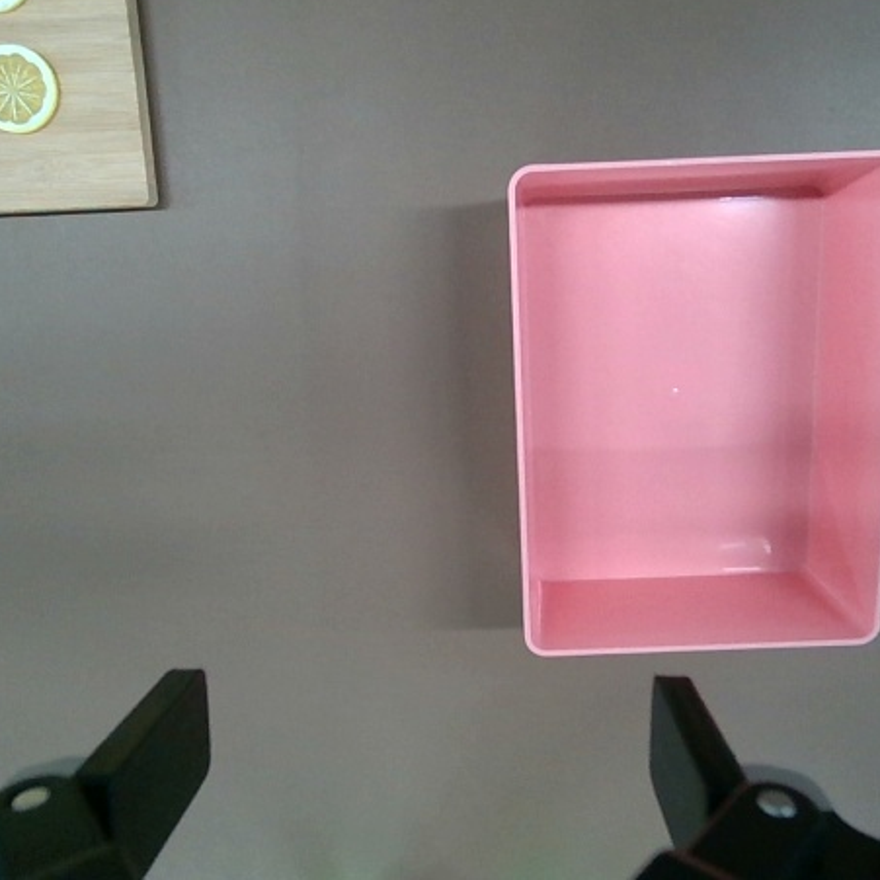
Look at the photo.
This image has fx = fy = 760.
Give the fingertip-relative position of the bin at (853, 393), gripper frame. In millimeters, please. Return JSON. Use signs: + is left and down and forward.
Answer: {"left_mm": -268, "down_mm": -33, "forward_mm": 360}
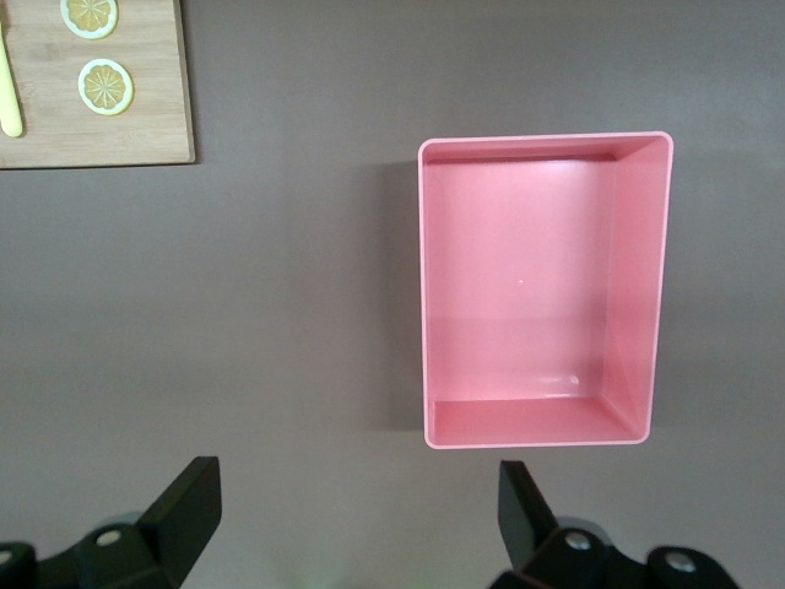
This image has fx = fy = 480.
Give the fingertip-relative position of the empty bin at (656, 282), gripper frame. In millimeters, please. Return JSON. Use signs: + is left and down and forward.
Answer: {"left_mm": -275, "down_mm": -37, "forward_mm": 312}
